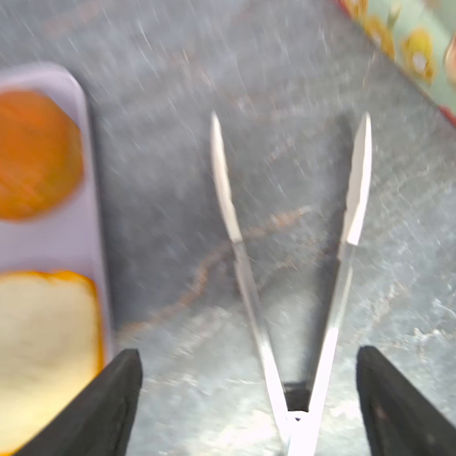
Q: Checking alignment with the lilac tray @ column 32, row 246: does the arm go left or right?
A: left
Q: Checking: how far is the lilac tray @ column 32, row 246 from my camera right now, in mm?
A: 214
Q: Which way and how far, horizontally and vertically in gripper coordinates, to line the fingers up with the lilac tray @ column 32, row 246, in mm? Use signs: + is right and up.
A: (-165, -31)
